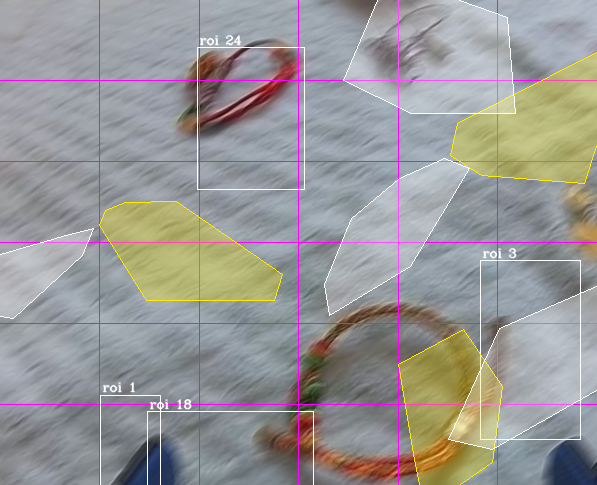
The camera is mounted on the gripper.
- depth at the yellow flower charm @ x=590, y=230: 6.2 inches
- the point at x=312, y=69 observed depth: 9.6 inches
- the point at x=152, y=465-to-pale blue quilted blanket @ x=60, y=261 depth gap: 3.1 inches
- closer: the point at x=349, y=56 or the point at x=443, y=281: the point at x=443, y=281
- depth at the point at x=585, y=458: 3.3 inches
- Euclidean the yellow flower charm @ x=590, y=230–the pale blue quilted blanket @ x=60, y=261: 8.4 inches
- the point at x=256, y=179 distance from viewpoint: 7.5 inches
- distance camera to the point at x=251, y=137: 8.2 inches
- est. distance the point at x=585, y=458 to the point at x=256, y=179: 6.1 inches
